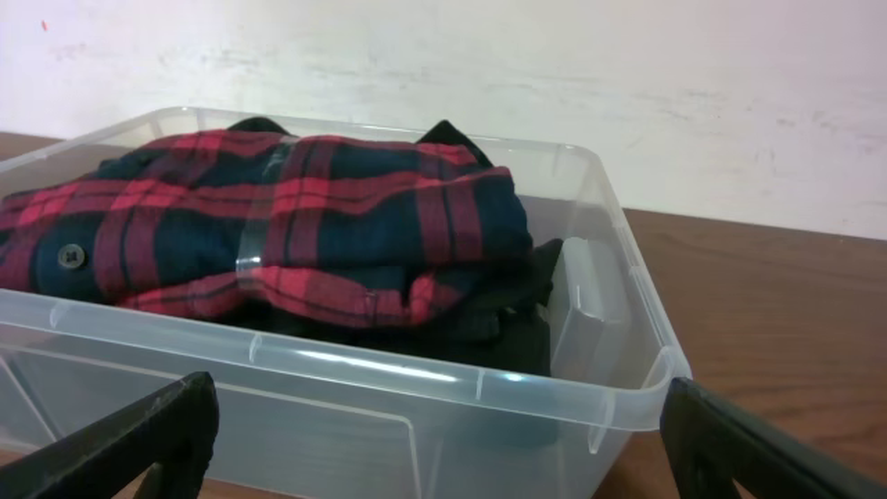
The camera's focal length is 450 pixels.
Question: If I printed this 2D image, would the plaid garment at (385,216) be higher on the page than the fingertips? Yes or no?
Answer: yes

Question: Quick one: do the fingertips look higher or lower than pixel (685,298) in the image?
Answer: lower

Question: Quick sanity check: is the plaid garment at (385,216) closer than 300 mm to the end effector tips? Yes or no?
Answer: yes

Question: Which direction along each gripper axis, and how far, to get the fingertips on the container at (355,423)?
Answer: 35 mm left, then 71 mm down, then 65 mm forward

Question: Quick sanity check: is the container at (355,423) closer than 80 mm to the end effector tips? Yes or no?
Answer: no

